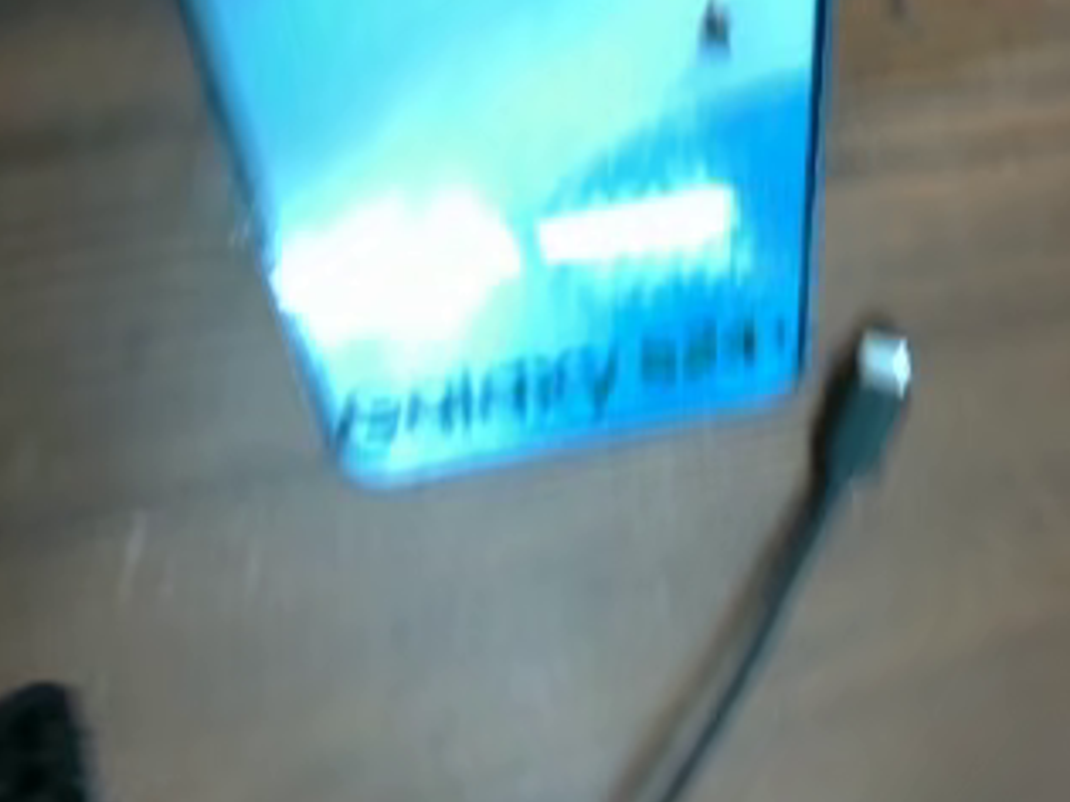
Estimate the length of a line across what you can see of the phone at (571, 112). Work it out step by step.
Real span ≈ 7.4 cm
Opposite edges: (225, 112), (823, 112)
Span in pixels = 823 - 225 = 598 px
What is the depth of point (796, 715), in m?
0.262
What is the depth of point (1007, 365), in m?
0.199
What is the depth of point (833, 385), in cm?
19.1
